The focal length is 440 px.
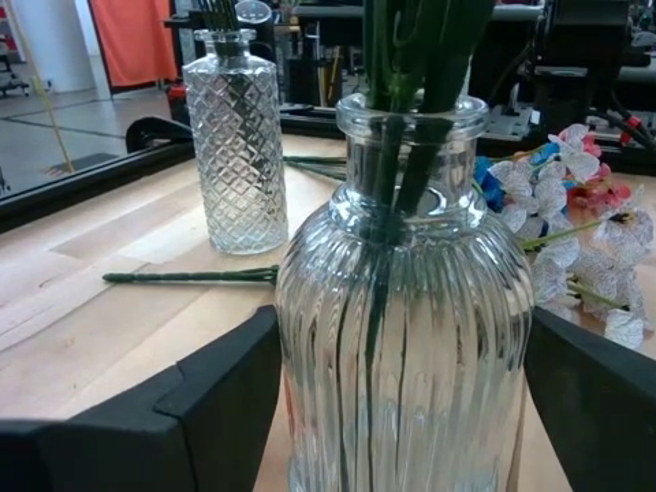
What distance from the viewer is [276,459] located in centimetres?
16.0

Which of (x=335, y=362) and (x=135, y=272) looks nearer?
(x=335, y=362)

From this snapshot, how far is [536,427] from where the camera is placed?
0.541 ft

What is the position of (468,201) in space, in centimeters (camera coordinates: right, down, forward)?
(2.9, -0.9, 9.0)

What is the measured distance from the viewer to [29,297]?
259mm

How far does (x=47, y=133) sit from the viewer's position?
3.906 meters

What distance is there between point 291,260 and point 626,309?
0.189 m

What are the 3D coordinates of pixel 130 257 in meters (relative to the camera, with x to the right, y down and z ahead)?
(-0.128, 0.008, 0.298)

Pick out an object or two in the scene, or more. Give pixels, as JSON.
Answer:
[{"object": "ribbed glass vase", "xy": [403, 315]}]

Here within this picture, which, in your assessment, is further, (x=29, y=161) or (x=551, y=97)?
(x=29, y=161)

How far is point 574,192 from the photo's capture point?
342 millimetres

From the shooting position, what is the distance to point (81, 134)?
151.98 inches

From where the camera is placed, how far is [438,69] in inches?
2.99

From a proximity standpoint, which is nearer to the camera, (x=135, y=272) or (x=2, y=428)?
(x=2, y=428)

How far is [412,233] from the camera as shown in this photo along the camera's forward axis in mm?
86

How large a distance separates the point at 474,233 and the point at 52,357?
0.208 metres

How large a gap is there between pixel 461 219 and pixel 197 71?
218 mm

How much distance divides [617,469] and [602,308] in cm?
17.0
